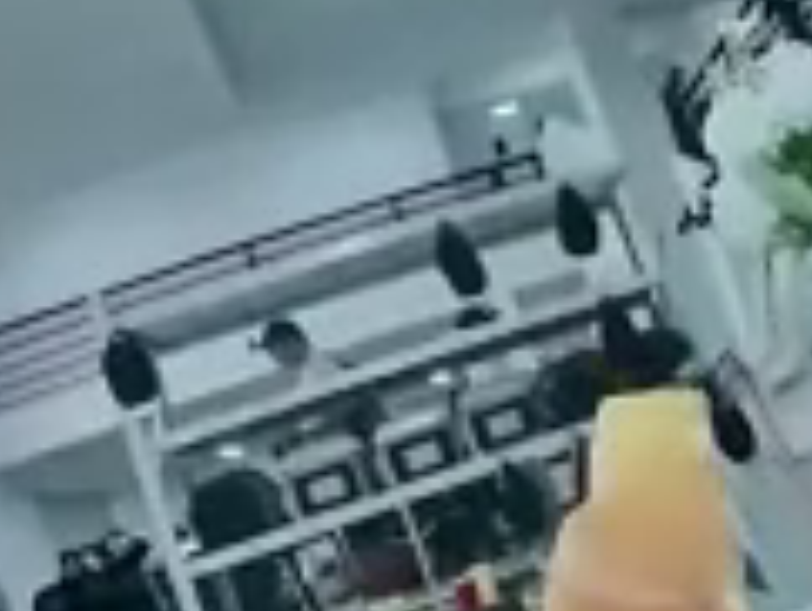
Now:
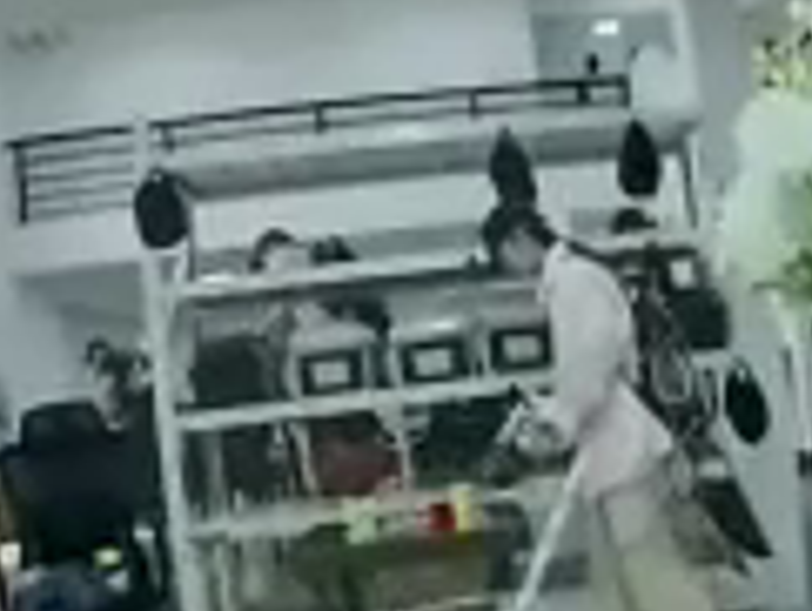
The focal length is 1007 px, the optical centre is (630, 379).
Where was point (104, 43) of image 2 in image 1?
[26, 229]
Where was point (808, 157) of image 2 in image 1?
[760, 138]
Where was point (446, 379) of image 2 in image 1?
[438, 469]
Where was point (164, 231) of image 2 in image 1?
[136, 388]
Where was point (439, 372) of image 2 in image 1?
[430, 464]
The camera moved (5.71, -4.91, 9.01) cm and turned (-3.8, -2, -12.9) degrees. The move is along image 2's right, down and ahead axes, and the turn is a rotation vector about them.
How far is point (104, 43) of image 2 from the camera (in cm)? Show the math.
In image 1: (26, 229)
Lens distortion: too large to triangulate
Depth by eye ≈ 575.1 cm
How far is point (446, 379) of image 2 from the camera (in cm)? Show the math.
In image 1: (438, 469)
Lens distortion: small
Without the rotation = (438, 469) rotated by (3.8, 2, 12.9) degrees = (467, 361)
Disparity in x = 467 - 446 = 21 px
Pixels from centre = 467 - 630 = -163 px
Depth = (focal length · move right - pixels from centre · move ahead) / disparity = (1007 · 5.71 - (-163) · 9.01) / 21 = (5749.97 - (-1468.63)) / 21 = 7218.6 / 21 = 343.7 cm
